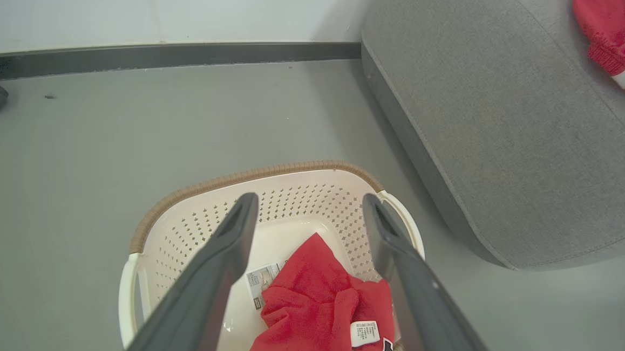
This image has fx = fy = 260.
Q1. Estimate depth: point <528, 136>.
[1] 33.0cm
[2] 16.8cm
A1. 1

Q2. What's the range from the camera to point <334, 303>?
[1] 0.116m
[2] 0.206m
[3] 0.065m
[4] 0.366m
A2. 4

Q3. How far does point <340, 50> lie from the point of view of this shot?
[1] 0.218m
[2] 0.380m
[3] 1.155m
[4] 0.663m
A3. 4

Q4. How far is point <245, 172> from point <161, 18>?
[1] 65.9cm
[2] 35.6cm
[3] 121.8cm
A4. 2

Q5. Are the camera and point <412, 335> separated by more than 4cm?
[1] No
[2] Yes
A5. 2

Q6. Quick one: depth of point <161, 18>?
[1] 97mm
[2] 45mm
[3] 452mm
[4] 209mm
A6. 3

